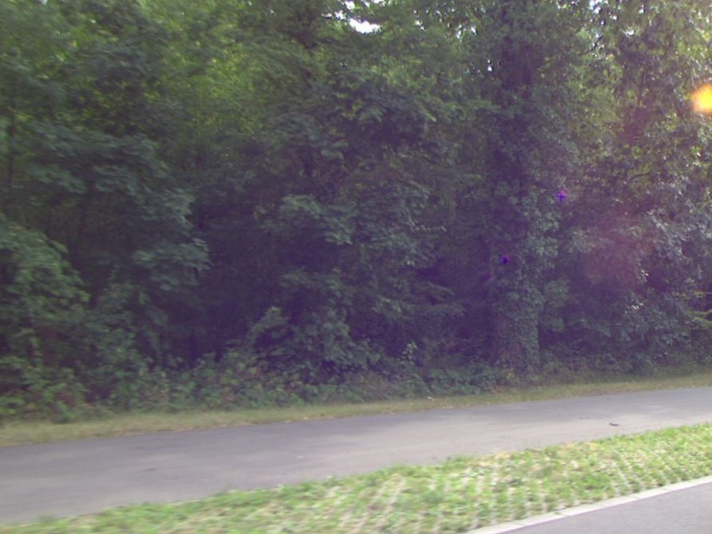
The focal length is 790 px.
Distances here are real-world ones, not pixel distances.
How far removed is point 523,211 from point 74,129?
848 centimetres

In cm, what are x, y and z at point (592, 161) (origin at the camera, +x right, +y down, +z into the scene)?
(578, -249, 1904)

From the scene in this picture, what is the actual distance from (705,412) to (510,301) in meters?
5.58

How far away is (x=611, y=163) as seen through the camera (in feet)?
62.0

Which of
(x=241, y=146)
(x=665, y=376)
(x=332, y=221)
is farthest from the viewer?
(x=665, y=376)

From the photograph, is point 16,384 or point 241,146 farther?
point 241,146

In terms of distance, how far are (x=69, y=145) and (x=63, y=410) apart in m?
3.95

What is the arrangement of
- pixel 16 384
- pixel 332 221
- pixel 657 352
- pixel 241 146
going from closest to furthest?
pixel 16 384
pixel 332 221
pixel 241 146
pixel 657 352

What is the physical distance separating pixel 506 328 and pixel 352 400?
5.08m

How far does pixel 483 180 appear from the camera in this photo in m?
17.0

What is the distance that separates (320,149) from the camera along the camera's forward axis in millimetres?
13602

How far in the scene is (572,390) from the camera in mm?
14309

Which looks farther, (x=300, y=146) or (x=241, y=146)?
(x=241, y=146)

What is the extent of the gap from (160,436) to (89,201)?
5732 millimetres

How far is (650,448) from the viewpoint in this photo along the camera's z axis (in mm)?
8614

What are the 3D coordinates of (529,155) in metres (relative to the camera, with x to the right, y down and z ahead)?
(3.50, -2.15, 15.85)

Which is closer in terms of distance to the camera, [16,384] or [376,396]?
[16,384]

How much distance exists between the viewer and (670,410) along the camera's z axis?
11939mm

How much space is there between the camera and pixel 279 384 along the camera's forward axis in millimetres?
13283

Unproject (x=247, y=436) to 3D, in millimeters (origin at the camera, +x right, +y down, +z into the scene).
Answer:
(-1224, 1863, 9129)

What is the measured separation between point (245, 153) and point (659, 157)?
10.2 m

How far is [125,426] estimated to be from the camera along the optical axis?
9.74m

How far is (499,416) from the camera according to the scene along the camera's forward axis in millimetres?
10967
